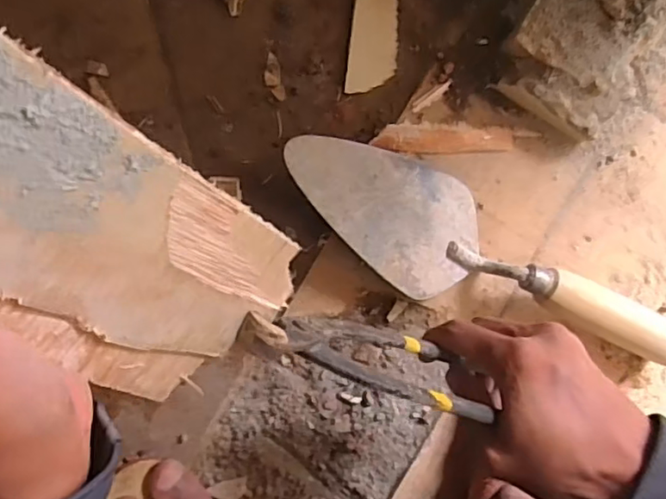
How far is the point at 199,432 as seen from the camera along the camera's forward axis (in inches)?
17.38

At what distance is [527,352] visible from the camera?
0.300m

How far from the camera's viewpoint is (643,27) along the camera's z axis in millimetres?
404

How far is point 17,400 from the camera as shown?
0.530 feet

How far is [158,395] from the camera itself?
0.805 ft

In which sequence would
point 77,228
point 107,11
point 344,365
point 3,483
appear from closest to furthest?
point 3,483 < point 77,228 < point 344,365 < point 107,11

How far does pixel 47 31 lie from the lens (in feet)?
1.280

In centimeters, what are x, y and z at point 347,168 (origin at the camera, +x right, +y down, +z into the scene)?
(1.0, -5.4, 39.6)

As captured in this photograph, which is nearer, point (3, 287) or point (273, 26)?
point (3, 287)

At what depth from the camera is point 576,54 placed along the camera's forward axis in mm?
406

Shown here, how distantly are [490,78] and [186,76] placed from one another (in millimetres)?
218

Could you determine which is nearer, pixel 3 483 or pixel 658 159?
pixel 3 483

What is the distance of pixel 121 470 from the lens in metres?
0.420

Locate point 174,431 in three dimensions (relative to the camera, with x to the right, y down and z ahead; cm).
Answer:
(-11.7, 13.5, 43.8)

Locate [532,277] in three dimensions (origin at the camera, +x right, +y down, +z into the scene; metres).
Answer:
(0.138, 0.020, 0.416)

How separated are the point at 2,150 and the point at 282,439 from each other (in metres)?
0.348

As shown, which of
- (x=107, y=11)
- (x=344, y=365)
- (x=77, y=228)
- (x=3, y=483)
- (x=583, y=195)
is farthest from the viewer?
(x=583, y=195)

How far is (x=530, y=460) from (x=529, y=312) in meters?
0.183

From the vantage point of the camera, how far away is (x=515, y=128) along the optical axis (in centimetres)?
44.8

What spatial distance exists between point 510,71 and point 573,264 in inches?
6.11

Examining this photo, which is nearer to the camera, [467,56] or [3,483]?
[3,483]

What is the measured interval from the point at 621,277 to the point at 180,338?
372mm

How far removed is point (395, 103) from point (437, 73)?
1.48 inches
